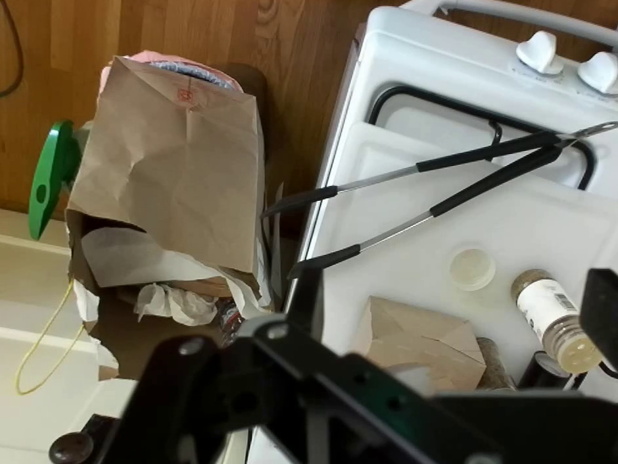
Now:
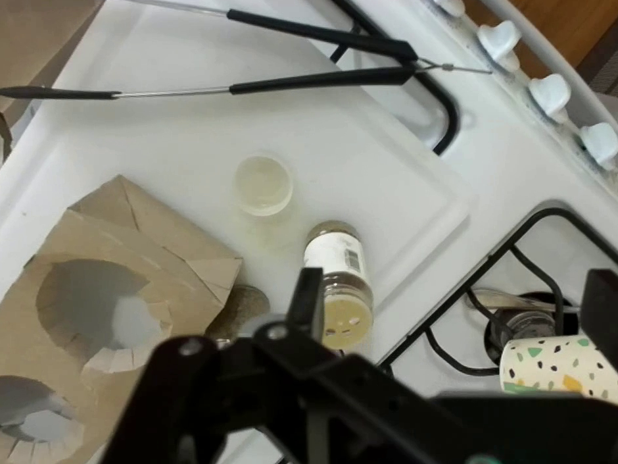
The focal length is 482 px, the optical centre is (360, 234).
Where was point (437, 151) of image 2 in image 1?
[584, 185]
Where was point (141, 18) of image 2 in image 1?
[354, 194]
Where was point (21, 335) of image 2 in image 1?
hidden
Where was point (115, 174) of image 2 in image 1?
[367, 296]
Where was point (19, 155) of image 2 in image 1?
hidden
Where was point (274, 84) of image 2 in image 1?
[460, 199]
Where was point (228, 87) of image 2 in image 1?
[428, 211]
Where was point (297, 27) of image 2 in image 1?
[466, 157]
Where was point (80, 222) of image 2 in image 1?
[382, 345]
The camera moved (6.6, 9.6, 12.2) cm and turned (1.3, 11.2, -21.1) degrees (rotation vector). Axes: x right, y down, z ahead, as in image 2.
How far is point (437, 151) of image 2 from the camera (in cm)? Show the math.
In image 1: (584, 185)
Lens distortion: small
Without the rotation = (584, 185) rotated by (-1.3, -11.2, 21.1) degrees = (480, 260)
Shift in y = 260 - 151 = 109 px
Pixels from centre = 260 - 234 = 26 px
Depth = (focal length * move down - pixels from centre * move ahead) / shift = (482 * 9.6 - 26 * 12.2) / 109 = (4627.2 - 317.2) / 109 = 4310 / 109 = 39.5 cm
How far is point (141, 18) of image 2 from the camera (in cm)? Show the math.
In image 1: (354, 194)
Lens distortion: small
Without the rotation = (354, 194) rotated by (-1.3, -11.2, 21.1) degrees = (274, 187)
Shift in y = 187 - 18 = 169 px
Pixels from centre = 187 - 234 = -47 px
Depth = (focal length * move down - pixels from centre * move ahead) / shift = (482 * 9.6 - (-47) * 12.2) / 169 = (4627.2 - (-573.4)) / 169 = 5200.6 / 169 = 30.8 cm
